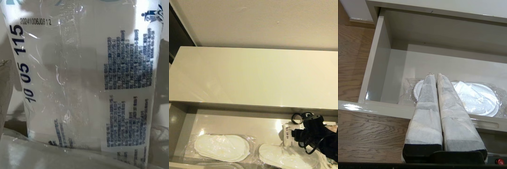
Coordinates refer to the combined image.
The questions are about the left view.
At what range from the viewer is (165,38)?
0.166 m

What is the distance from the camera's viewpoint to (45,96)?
14.8 cm

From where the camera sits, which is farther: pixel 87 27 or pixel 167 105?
pixel 167 105

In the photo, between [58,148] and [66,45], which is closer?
[66,45]

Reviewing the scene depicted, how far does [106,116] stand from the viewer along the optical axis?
0.494 feet

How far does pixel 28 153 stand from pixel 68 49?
89mm

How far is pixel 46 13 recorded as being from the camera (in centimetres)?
12.4

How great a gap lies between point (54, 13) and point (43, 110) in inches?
2.60

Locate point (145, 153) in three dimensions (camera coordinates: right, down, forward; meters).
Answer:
(0.045, 0.051, 0.169)

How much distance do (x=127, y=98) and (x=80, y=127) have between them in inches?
1.54

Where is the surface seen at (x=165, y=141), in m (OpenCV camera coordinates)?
(0.074, 0.051, 0.208)

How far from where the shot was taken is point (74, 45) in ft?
0.424

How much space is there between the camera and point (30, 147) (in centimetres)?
17.4

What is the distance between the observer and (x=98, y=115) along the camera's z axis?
151 millimetres

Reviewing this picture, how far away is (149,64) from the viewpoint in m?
0.135

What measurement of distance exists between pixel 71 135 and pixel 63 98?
32 mm

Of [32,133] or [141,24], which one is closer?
[141,24]

